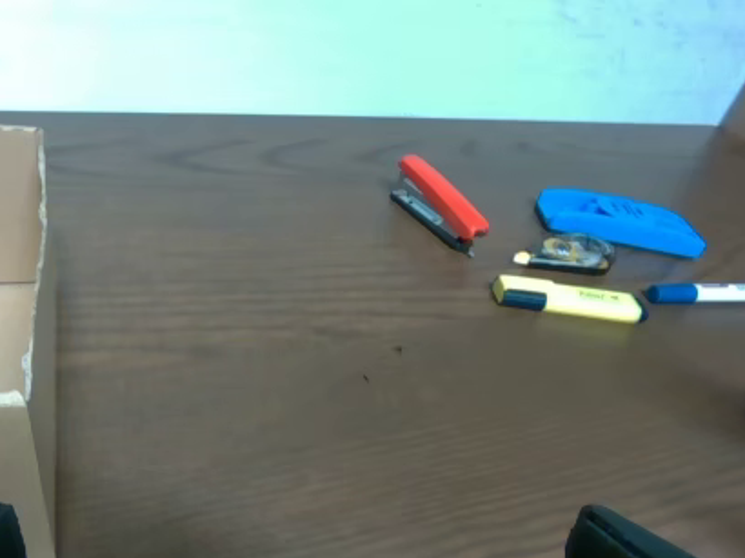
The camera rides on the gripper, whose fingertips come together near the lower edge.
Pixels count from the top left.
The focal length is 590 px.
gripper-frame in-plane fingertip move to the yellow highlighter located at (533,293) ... 17.5 centimeters right; 9.2 centimeters down.
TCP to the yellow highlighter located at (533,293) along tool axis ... 32.0 centimeters.
